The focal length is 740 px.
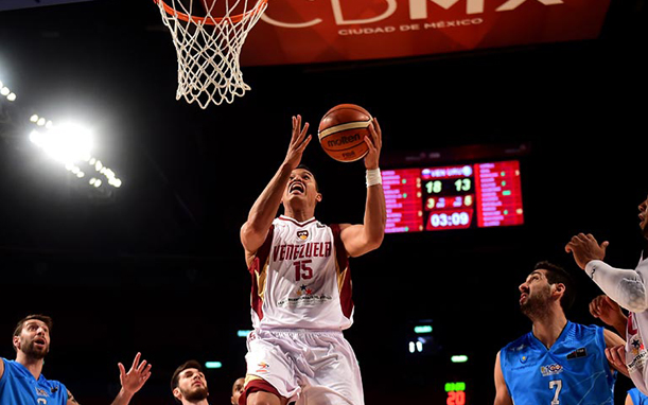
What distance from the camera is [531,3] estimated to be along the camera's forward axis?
744 centimetres

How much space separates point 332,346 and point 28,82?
6.96 metres

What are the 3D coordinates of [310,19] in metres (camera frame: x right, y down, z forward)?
(-0.14, -1.89, 7.60)

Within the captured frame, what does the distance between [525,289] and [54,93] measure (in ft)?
22.4

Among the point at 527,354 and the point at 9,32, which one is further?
the point at 9,32

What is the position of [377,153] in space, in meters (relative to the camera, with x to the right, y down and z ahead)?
(0.28, -0.26, 3.94)

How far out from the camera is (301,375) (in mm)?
3610

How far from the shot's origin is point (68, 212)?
12.7m

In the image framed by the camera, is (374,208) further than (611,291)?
Yes

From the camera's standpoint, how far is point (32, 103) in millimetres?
9244

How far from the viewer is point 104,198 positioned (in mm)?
10615

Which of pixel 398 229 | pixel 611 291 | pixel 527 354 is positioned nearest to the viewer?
pixel 611 291

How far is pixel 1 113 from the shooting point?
8697mm

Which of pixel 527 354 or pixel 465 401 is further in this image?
pixel 465 401

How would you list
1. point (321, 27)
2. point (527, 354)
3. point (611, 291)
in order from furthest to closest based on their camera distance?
point (321, 27) > point (527, 354) > point (611, 291)

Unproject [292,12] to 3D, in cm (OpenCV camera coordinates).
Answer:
(-32, -192, 744)

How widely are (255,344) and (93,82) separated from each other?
647 centimetres

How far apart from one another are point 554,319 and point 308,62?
4619 millimetres

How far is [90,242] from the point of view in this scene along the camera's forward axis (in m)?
12.8

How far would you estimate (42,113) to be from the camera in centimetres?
934

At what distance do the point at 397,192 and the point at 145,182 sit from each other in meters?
4.55

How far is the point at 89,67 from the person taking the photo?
361 inches

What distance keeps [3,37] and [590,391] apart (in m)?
7.48
